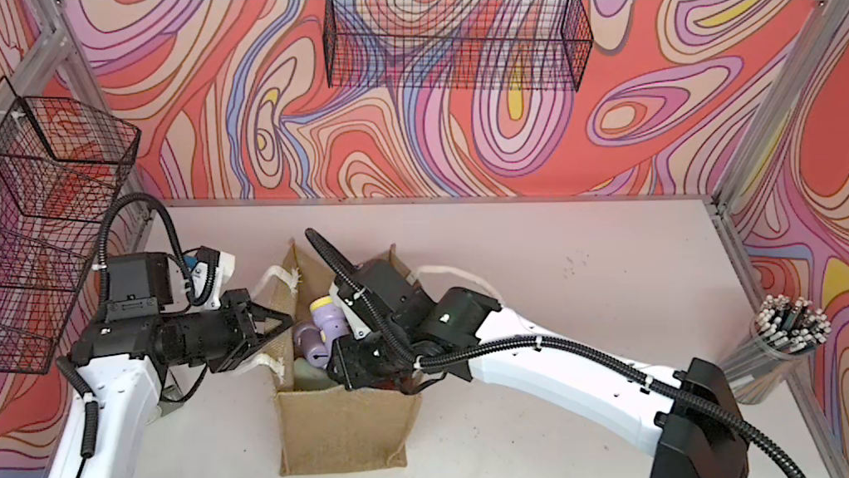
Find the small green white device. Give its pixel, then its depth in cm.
(166, 406), 92.8 cm
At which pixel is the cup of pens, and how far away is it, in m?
(783, 333), 0.823 m
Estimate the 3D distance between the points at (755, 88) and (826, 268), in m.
0.336
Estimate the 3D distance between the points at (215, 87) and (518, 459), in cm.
79.6
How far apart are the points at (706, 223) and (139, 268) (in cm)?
104.8
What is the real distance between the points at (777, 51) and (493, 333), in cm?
81.5
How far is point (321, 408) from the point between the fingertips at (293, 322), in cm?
12.1
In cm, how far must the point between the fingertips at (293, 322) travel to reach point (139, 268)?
21.4
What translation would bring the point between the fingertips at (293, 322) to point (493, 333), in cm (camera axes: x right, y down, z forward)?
22.8, -1.2, -21.6
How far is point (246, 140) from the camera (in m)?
1.158
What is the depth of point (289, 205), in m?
1.271
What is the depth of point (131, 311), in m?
0.627
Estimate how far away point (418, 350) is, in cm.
58.9
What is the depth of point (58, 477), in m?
0.452
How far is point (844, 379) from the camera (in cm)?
93.9
